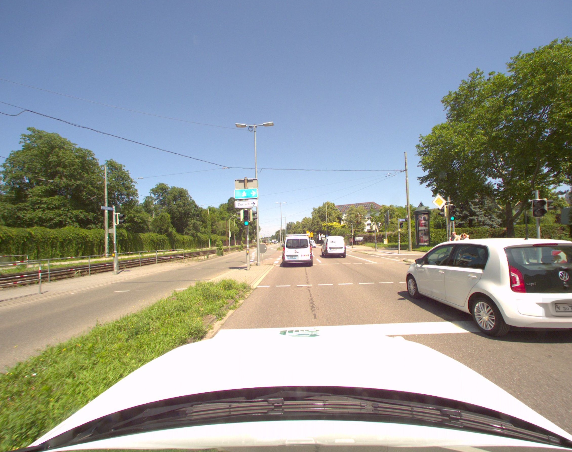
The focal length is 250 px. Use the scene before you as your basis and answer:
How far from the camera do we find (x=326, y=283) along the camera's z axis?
829cm

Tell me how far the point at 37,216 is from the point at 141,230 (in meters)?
13.9

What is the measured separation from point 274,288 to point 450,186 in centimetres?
3189

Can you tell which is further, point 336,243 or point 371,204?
point 371,204

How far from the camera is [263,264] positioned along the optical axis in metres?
15.1

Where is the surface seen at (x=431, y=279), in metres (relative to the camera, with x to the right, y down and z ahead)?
(3.13, 1.14, 5.08)

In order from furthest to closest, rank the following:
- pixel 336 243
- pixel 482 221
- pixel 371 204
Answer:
pixel 371 204 → pixel 482 221 → pixel 336 243

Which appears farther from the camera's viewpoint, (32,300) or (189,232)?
(189,232)

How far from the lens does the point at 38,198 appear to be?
27953 mm

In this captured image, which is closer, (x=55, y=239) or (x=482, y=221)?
(x=55, y=239)

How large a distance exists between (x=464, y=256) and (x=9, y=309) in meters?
10.6

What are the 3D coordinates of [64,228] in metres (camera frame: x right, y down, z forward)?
(-24.32, 0.28, 28.22)

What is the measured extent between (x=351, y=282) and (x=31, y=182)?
145 ft

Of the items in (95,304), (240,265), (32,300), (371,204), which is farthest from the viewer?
(371,204)

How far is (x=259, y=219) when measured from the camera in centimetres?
1520

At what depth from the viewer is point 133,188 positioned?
1261 inches

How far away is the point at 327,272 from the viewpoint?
10.8 meters

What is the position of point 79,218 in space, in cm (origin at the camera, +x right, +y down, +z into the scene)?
(-2357, -83, 2925)

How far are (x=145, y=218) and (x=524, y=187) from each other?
48538 millimetres

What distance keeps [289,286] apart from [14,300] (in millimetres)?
8014

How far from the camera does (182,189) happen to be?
181 ft

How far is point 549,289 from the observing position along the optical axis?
3.01 meters

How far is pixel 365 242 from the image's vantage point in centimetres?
4769
